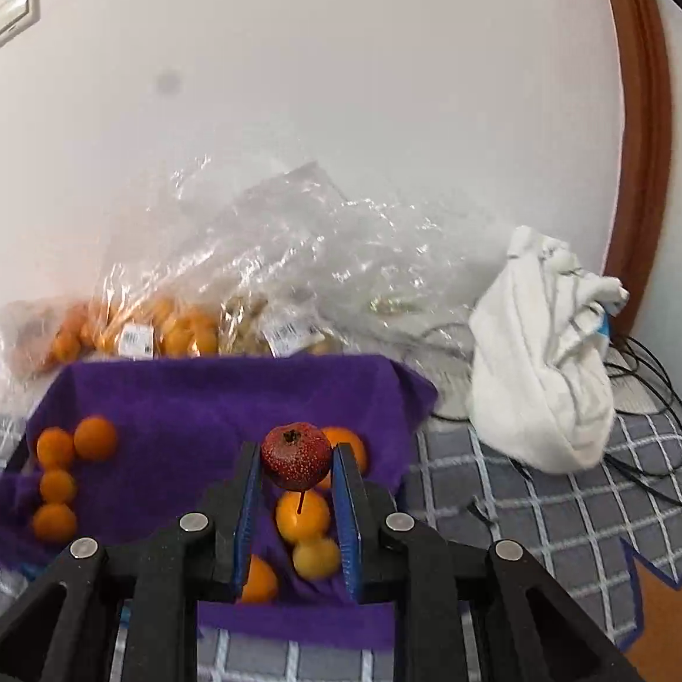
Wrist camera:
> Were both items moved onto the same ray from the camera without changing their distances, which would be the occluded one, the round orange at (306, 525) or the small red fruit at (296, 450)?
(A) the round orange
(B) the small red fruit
(A)
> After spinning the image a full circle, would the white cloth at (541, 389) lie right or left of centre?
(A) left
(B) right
(B)
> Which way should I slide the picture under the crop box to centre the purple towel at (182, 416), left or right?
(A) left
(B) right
(B)
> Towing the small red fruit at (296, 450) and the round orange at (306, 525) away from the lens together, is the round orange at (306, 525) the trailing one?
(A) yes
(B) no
(B)
